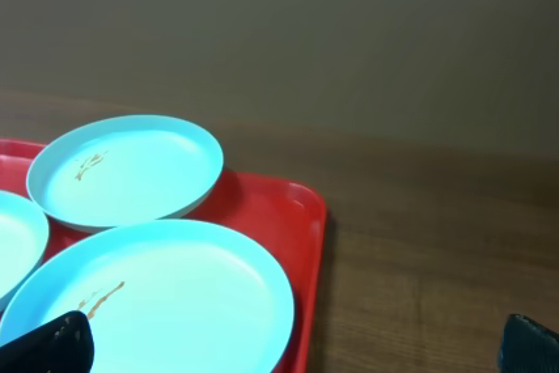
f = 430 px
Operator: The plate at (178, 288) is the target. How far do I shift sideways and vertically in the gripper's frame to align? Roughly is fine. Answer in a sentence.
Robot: The gripper should go 9 cm to the left and 14 cm down.
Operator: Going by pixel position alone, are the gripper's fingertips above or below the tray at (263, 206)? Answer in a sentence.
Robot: The gripper's fingertips appear below the tray at (263, 206) in the image.
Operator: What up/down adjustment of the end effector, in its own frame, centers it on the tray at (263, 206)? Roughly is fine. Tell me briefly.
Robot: Move 13 cm down.
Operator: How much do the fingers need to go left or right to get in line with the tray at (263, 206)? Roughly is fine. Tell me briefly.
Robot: I'd say 3 cm to the left.
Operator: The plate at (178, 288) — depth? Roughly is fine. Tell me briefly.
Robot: That's 32 cm.
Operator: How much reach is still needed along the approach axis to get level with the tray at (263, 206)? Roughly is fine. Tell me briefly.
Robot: Approximately 31 cm.
